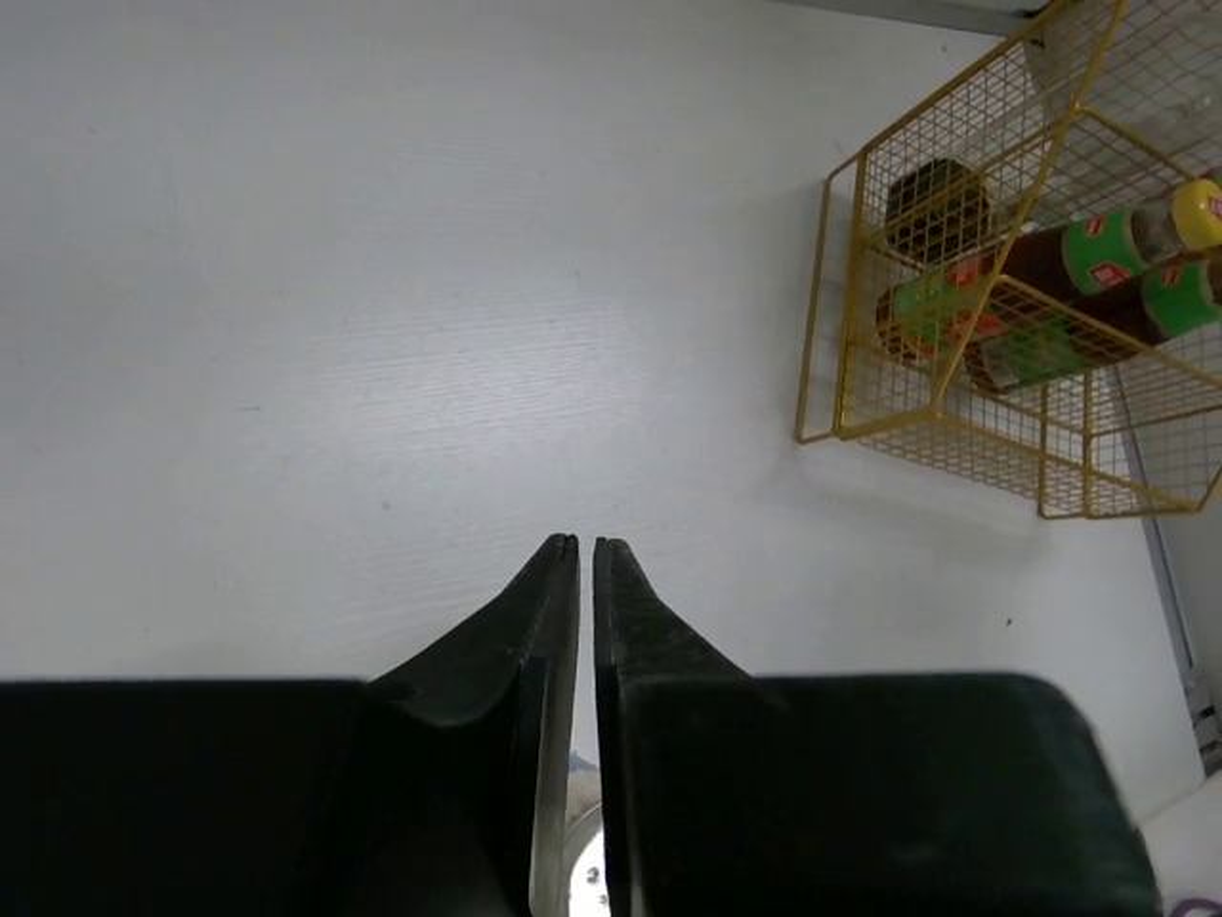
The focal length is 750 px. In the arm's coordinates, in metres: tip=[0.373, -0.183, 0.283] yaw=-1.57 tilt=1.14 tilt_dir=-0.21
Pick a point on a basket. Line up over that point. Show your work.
Basket: at (825, 306)
Where the gripper would land: (390, 596)
Gap right in the picture ≈ 0.294 m
Gap up in the picture ≈ 0.211 m
Picture right, in the arm's axes = (cos(yaw), sin(yaw)) = (cos(-1.57), sin(-1.57)) = (0.001, -1.000)
Picture up, in the arm's axes = (-sin(yaw), cos(yaw)) = (1.000, 0.001)
Move = gap right × picture right + gap up × picture up = 0.294 × (0.001, -1.000) + 0.211 × (1.000, 0.001) = (0.211, -0.294) m
New position = tip + move = (0.373, -0.183) + (0.211, -0.294) = (0.584, -0.477) m
Length of the move = √(0.211² + (-0.294)²) = 0.362 m
Already lined up (within 0.02 m)? 0.362 ≥ 0.02, so no
